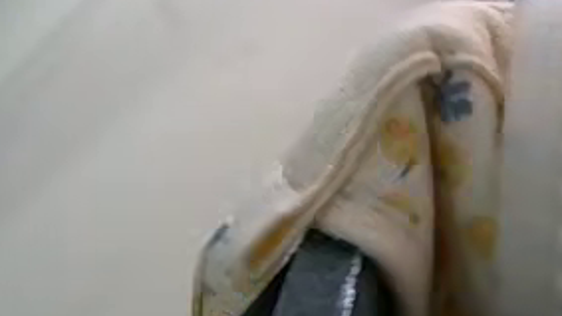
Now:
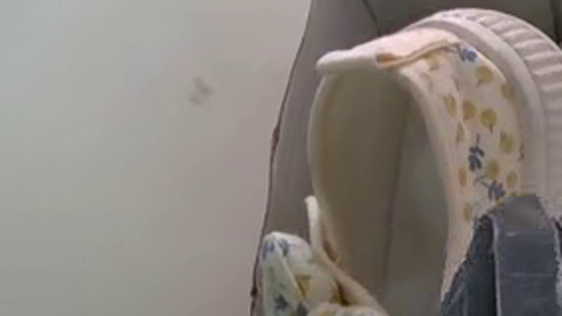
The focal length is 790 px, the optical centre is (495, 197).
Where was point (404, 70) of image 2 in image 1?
moved
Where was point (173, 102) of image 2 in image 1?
hidden
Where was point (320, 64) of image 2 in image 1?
moved
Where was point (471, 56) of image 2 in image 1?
out of view
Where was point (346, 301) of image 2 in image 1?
out of view
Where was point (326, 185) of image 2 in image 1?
out of view
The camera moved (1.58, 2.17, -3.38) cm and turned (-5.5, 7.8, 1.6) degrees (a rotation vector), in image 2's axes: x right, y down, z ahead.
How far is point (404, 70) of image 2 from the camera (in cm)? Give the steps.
In image 1: it moved, so can't triangulate
Estimated depth ≈ 18.5 cm
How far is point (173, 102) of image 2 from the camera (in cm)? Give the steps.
In image 1: hidden, so can't triangulate
Estimated depth ≈ 29.4 cm
